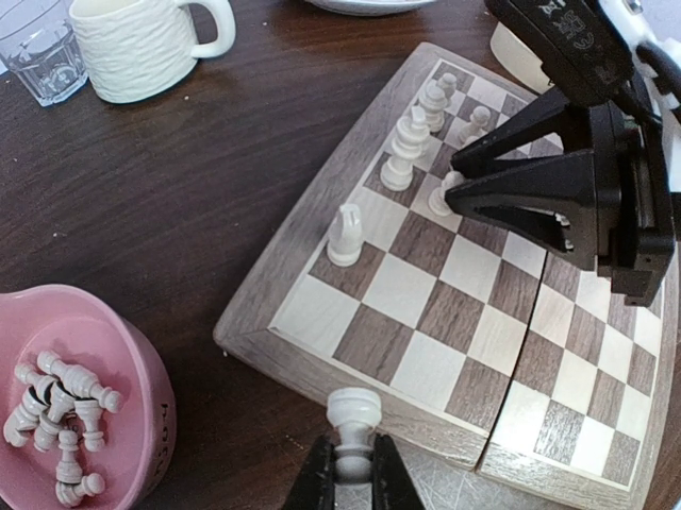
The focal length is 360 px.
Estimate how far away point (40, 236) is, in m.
0.187
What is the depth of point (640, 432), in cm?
16.2
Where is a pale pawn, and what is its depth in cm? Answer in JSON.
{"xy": [412, 132], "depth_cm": 15.9}
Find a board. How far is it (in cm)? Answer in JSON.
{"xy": [448, 312], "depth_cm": 17.6}
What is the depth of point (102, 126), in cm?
22.5
